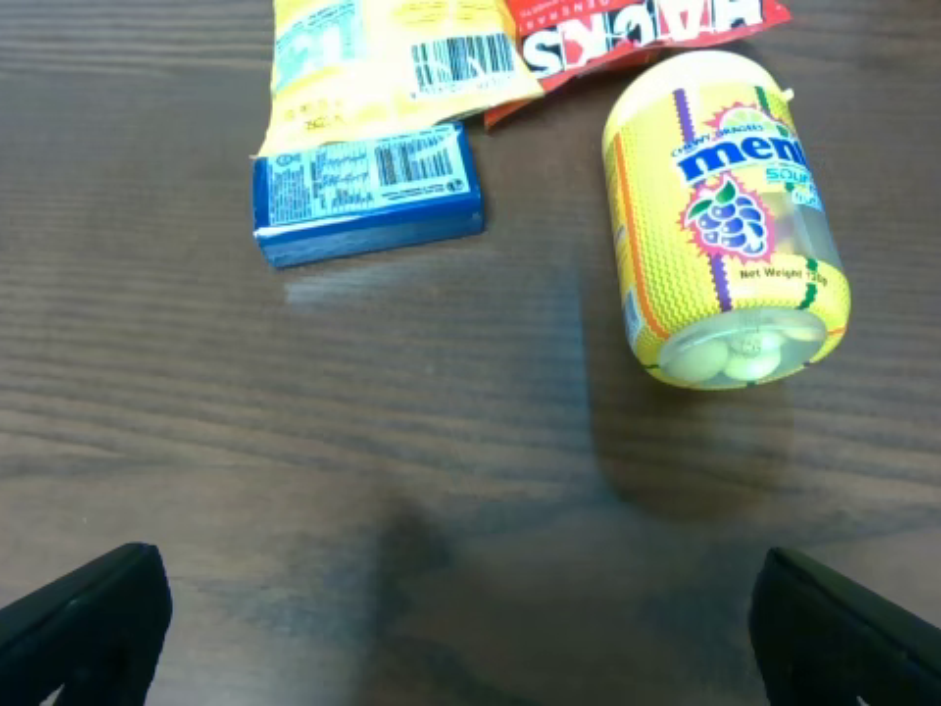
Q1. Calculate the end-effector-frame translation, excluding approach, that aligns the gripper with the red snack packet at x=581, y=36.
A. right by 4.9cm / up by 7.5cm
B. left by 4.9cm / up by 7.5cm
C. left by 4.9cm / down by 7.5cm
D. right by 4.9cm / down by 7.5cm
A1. A

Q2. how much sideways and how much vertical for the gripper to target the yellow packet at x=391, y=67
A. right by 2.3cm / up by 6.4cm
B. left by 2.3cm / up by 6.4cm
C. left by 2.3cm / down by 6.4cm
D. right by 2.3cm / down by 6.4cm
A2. B

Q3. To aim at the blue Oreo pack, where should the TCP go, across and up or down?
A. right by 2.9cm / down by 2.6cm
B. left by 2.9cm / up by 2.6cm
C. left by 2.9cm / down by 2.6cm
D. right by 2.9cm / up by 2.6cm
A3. B

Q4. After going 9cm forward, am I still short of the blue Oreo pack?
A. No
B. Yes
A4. B

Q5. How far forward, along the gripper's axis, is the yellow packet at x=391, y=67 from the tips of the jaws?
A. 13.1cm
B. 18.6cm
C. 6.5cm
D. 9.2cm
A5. B

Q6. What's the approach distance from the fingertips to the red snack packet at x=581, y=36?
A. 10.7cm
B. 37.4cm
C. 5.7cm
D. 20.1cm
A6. D

